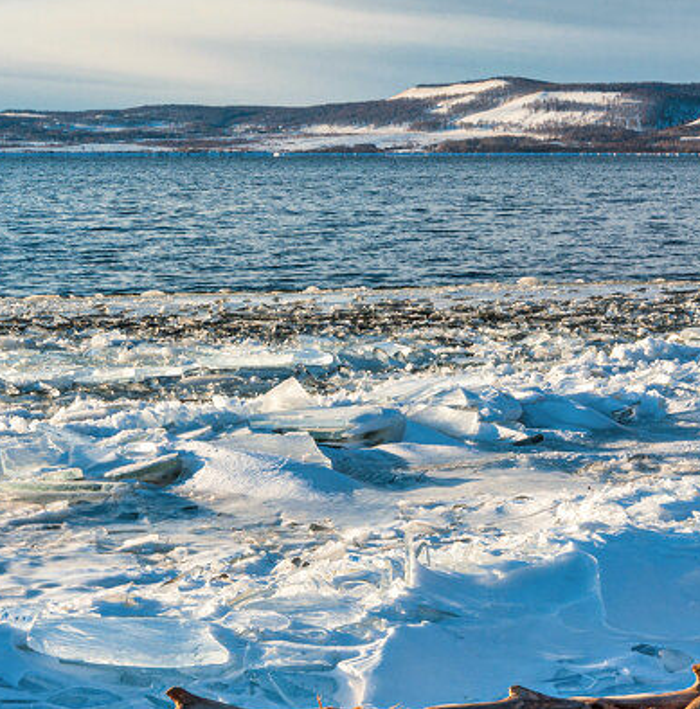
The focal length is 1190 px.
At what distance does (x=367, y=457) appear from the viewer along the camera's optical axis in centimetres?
894

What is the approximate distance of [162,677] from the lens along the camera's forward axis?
5.02 metres

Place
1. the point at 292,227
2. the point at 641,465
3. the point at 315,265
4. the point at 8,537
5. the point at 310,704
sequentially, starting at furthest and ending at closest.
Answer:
the point at 292,227 > the point at 315,265 > the point at 641,465 > the point at 8,537 > the point at 310,704

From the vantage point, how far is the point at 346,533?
7018 millimetres

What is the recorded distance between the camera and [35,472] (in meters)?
8.38

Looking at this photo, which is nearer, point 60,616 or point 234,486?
point 60,616

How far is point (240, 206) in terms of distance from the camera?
5479 centimetres

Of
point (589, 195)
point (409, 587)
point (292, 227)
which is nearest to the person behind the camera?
point (409, 587)

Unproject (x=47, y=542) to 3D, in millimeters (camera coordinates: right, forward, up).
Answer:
(-1757, 6958, -1096)

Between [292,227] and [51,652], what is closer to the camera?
[51,652]

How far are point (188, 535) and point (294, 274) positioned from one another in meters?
18.4

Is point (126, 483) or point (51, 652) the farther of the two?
point (126, 483)

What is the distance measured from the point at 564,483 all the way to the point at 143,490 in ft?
9.46

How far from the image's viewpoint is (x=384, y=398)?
420 inches

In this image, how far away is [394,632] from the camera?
205 inches

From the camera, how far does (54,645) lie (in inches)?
205

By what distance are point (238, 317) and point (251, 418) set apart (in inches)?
311

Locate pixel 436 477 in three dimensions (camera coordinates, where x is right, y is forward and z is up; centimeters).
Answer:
(61, 841, -88)

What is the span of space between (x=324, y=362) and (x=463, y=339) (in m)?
2.49

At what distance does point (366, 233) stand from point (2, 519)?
98.5 ft

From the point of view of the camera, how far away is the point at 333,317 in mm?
17471

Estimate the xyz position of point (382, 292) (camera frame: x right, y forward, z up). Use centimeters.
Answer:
(59, 2164, 112)

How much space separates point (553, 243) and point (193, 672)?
2819cm
